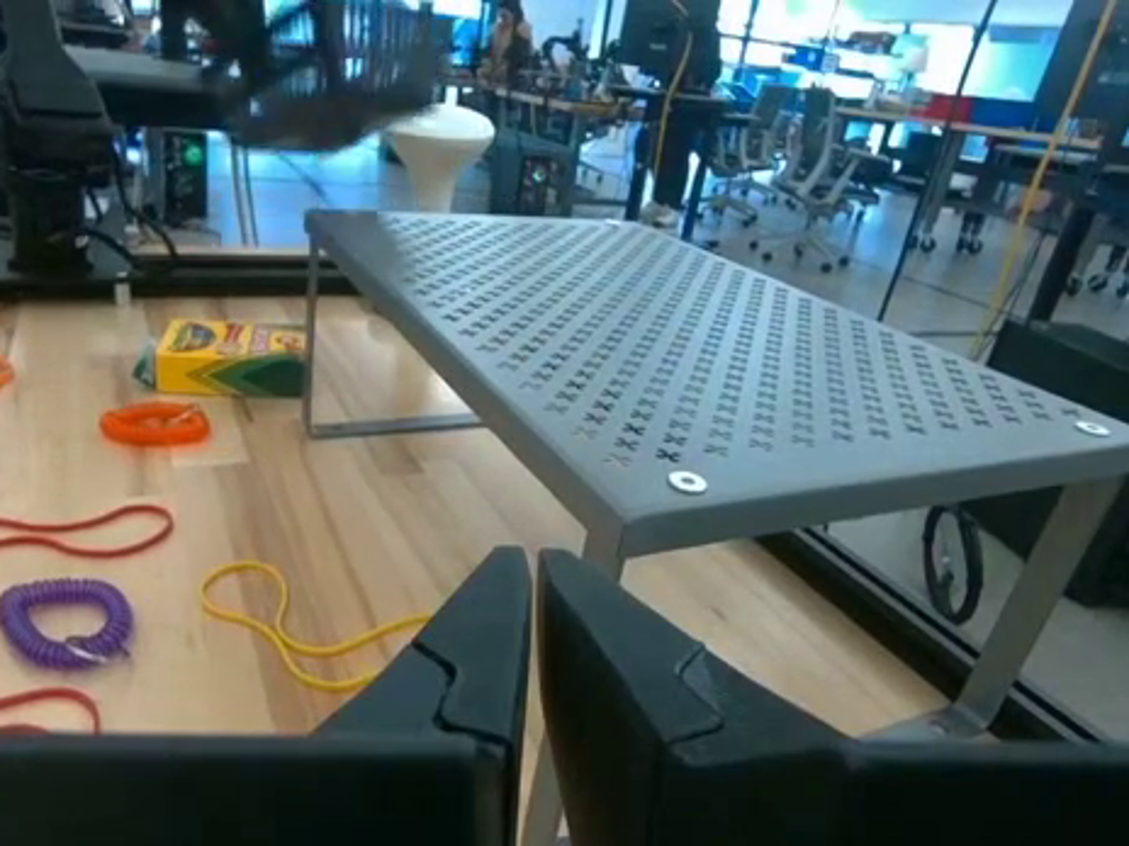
measured depth of the yellow Crayola box:
0.52 metres
the yellow Crayola box max extent:
0.09 metres
